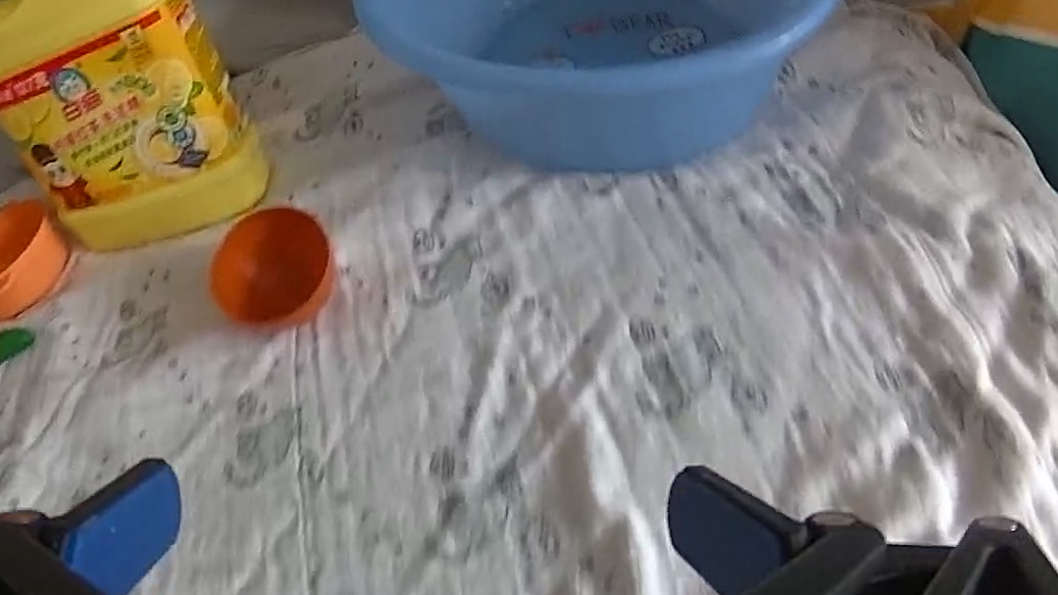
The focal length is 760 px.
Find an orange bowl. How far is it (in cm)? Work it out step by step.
Pixel: (270, 265)
Opposite edges: (263, 209), (278, 327)
Size in pixels = √((278 − 263)² + (327 − 209)²) = 119 px
Physical size ≈ 6.2 cm
Distance from the camera = focal length × physical size / size in pixels = 760 × 6.2 / 119 = 39.6 cm
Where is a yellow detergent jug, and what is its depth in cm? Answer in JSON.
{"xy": [100, 72], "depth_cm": 39.6}
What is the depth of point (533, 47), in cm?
48.5
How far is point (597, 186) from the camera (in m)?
0.392
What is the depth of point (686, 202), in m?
0.366
